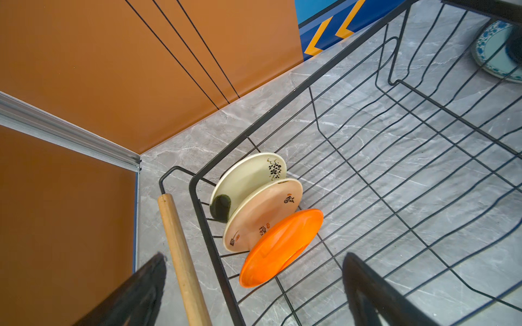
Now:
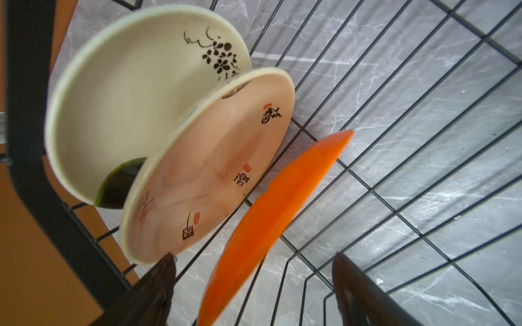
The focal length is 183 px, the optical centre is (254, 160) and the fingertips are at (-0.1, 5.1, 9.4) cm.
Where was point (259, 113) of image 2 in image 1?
[284, 196]
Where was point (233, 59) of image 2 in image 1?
[279, 171]
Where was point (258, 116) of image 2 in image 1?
[283, 198]
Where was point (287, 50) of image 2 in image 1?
[303, 175]
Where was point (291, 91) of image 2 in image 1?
[300, 191]
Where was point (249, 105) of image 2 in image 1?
[280, 191]
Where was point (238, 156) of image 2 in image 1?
[264, 215]
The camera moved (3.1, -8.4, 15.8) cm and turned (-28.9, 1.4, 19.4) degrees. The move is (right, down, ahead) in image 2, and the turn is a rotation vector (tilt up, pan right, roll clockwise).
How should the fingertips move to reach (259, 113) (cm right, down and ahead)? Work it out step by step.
In image 1: (284, 196)
Lens distortion: small, but non-square pixels can throw off triangulation
Depth ≈ 14.4 cm
Right of the camera ≈ 0.4 cm
Down from the camera ≈ -3.4 cm
From the fingertips = (right, down, depth) − fingertips = (0.4, -3.4, 14.4) − (-0.1, 5.1, 9.4) = (0.5, -8.5, 5.0) cm
Would closing now pinch that exact spot? no
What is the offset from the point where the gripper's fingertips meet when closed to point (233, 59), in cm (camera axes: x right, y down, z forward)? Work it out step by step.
In image 1: (279, 171)
Lens distortion: small
With the camera's turn undone = (279, 171) rotated by (28.9, -1.4, -19.4) degrees = (263, 65)
Shift in x = 263 − 233 = 30 px
Pixels from centre = 263 − 254 = 9 px
Depth = (focal length × move right − pixels from centre × move ahead) / shift = (183 × 3.1 − 9 × 15.8) / 30 = (567.3 − 142.2) / 30 = 425.1 / 30 = 14.2 cm
Right of the camera ≈ -1.6 cm
Down from the camera ≈ -7.3 cm
From the fingertips = (right, down, depth) − fingertips = (-1.6, -7.3, 14.2) − (-0.1, 5.1, 9.4) = (-1.5, -12.4, 4.8) cm
Would closing now pinch that exact spot? no
